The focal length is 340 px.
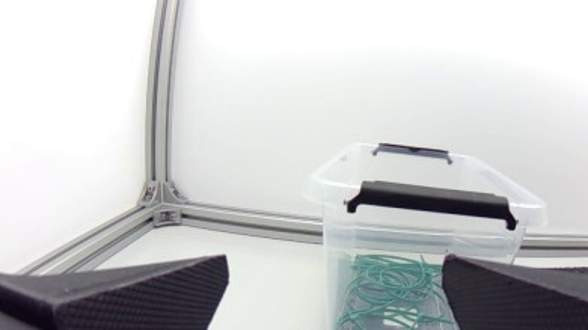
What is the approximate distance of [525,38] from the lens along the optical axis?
513mm

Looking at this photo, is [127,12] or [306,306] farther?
[127,12]

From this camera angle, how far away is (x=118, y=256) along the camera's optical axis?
481 mm

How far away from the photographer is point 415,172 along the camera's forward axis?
480 mm

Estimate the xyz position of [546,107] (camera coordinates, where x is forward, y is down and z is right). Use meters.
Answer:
(0.527, -0.117, 0.487)

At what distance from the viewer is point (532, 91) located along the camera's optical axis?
1.732 ft

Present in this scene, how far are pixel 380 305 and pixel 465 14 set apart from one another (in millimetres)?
536

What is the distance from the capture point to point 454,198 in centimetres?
21.1

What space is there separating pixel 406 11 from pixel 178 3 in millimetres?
438

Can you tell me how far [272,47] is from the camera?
604mm

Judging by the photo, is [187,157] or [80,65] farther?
[187,157]

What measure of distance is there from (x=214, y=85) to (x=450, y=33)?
1.477 feet

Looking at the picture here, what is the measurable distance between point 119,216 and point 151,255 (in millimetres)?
107

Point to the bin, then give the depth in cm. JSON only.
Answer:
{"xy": [507, 249], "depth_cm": 21.4}

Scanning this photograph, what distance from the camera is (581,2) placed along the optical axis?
0.467m

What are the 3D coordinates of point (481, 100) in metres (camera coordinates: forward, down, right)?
(0.552, -0.122, 0.341)

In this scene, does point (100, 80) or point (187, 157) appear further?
point (187, 157)

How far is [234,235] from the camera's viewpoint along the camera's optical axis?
616 millimetres
